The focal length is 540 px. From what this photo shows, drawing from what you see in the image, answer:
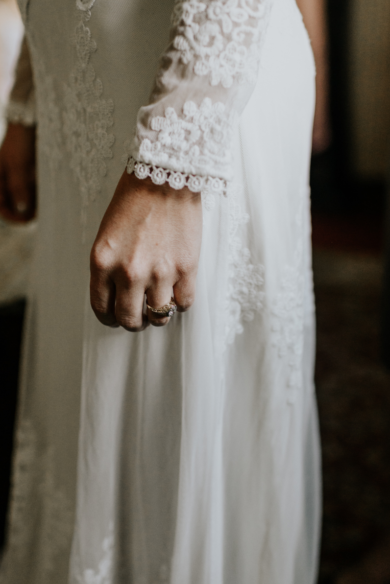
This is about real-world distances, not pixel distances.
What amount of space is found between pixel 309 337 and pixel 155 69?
41cm

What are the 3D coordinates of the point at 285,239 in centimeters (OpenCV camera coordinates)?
(11, -6, 64)

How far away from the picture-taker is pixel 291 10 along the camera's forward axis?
2.06 ft

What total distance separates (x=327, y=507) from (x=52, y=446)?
0.78m

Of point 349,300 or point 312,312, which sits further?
point 349,300

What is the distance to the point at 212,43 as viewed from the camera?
450mm

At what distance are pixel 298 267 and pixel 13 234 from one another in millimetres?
1193

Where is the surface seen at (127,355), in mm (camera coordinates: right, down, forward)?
(-75, 70, 594)

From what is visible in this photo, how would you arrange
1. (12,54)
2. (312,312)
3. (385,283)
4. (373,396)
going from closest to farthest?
(312,312)
(385,283)
(373,396)
(12,54)

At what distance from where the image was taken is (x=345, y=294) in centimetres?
234

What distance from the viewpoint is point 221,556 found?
2.10 feet

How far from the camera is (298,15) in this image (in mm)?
654

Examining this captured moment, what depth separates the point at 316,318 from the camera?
220cm

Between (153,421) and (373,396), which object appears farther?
(373,396)

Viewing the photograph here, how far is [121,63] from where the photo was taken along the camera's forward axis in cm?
53

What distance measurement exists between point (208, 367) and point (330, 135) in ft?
9.92

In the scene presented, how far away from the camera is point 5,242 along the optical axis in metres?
1.61

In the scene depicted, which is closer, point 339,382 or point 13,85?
point 13,85

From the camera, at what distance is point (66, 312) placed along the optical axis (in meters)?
0.72

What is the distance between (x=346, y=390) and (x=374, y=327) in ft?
1.47

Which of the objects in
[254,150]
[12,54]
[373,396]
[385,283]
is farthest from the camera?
[12,54]

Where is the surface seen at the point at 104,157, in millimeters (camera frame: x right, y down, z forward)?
(-96, -141, 577)

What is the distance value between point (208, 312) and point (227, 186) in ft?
0.48
